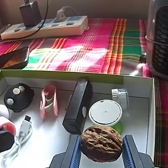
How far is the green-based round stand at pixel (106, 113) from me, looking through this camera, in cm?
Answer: Roughly 16.6 cm.
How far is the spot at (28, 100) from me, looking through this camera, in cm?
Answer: Roughly 23.2 cm.
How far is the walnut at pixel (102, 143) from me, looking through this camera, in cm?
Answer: Roughly 10.2 cm.
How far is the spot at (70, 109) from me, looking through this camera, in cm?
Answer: Roughly 18.6 cm.
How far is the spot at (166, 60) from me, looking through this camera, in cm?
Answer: Roughly 20.7 cm.
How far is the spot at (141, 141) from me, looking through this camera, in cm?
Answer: Roughly 16.7 cm.
